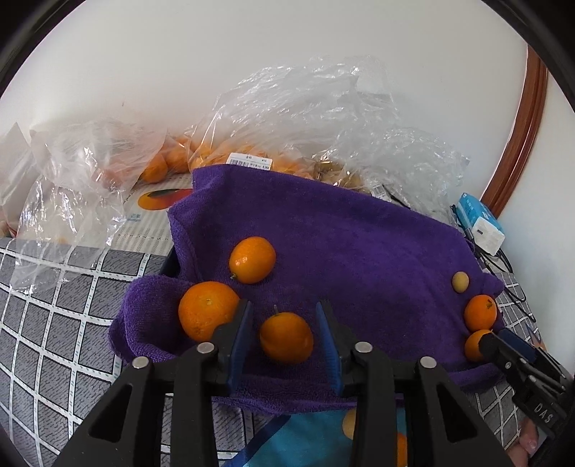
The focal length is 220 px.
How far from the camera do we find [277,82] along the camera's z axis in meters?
0.222

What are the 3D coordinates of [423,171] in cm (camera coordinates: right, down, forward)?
(23.0, -12.9, 29.7)

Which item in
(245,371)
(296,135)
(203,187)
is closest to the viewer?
(245,371)

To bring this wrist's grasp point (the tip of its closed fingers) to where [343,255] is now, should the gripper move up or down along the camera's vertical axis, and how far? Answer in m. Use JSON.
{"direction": "up", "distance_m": 0.029}

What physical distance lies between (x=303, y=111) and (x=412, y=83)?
22.0 cm

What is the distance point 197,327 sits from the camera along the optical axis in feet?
0.361

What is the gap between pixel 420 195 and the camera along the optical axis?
0.322 m

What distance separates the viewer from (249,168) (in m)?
0.227

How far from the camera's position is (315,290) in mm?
173

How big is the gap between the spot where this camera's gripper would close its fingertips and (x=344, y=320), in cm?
5.7

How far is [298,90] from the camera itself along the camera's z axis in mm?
237

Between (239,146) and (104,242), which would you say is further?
(239,146)

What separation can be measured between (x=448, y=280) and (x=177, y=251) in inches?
11.24

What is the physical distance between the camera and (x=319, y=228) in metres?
0.229

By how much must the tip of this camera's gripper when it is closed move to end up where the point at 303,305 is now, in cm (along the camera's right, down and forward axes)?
(1.5, 0.7, 3.0)

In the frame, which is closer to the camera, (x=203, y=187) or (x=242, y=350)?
(x=242, y=350)

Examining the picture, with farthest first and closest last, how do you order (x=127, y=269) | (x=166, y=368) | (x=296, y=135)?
1. (x=296, y=135)
2. (x=127, y=269)
3. (x=166, y=368)

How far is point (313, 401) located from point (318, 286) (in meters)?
0.098

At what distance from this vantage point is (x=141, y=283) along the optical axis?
10.7 cm

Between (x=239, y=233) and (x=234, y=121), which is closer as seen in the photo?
(x=239, y=233)

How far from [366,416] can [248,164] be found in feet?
0.848

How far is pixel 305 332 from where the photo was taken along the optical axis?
11.2 cm

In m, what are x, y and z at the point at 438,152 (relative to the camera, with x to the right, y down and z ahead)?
(0.242, -0.152, 0.260)

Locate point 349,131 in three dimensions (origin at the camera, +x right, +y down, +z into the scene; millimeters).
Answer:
(96, -175, 285)

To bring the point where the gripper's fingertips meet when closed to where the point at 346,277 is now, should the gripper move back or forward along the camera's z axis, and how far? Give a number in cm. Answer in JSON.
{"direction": "forward", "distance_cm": 5.8}

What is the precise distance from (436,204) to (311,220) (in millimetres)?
272

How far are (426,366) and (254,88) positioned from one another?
1.049 ft
